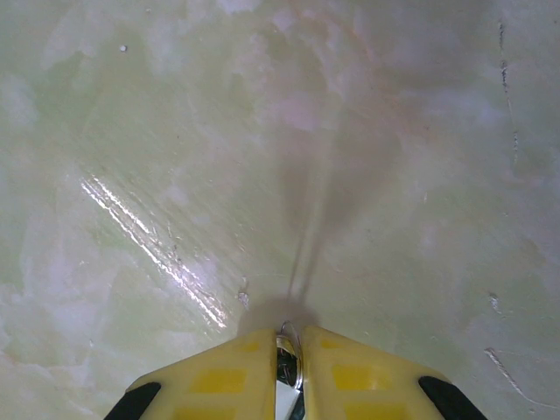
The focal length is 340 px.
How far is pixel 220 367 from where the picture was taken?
7.1 cm

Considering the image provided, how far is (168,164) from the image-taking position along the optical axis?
0.11m

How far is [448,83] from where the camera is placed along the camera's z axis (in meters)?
0.10

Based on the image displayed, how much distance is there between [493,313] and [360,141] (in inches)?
2.50

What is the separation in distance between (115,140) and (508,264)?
12.4 cm

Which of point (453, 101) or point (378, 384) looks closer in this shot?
point (378, 384)

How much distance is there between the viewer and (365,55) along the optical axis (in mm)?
99

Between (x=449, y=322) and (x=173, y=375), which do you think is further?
(x=449, y=322)

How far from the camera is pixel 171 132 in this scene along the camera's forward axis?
105mm

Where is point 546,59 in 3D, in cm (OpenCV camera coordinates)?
(7.4, -4.2, 9.4)

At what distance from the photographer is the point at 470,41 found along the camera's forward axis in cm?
9.6

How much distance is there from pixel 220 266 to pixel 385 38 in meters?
0.08

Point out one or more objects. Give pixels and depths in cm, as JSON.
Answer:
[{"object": "counter", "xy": [175, 131], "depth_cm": 10.5}, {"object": "key", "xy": [290, 362], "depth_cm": 10.2}]

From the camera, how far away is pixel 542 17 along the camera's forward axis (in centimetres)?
9.4

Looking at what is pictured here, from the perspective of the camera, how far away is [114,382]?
11.0 cm

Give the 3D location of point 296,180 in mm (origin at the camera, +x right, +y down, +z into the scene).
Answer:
(4, -9, 102)

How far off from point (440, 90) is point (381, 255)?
51mm

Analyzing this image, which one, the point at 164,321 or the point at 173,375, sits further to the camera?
the point at 164,321
